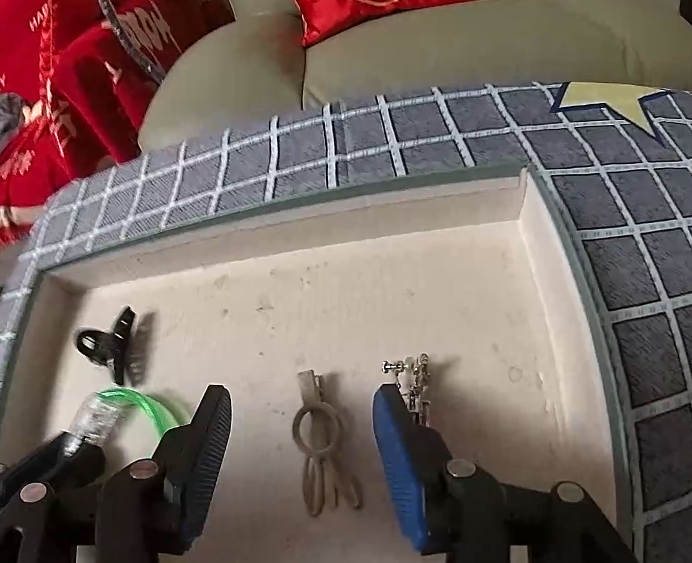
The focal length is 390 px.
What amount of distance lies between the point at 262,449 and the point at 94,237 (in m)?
0.227

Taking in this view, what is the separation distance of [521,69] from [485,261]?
38.5cm

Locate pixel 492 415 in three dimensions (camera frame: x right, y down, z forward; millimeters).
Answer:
(56, 48, 130)

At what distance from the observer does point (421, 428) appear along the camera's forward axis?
0.309 ft

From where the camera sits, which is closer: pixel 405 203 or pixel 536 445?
pixel 536 445

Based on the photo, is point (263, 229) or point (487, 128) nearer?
point (263, 229)

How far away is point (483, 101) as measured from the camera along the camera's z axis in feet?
0.746

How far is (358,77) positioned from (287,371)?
0.430 meters

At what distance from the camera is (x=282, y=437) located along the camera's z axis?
142 millimetres

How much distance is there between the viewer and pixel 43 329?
19.1 centimetres

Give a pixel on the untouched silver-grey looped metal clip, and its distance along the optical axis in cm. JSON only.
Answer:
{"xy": [320, 435], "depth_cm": 13.8}

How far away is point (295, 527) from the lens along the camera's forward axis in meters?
0.121

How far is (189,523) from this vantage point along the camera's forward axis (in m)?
0.064

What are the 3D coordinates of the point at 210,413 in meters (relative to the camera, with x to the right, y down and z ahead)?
(-0.036, 0.036, 0.096)

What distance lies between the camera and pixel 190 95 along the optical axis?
46.7 cm

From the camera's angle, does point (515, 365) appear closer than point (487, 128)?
Yes

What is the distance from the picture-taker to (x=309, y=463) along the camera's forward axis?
5.27 inches
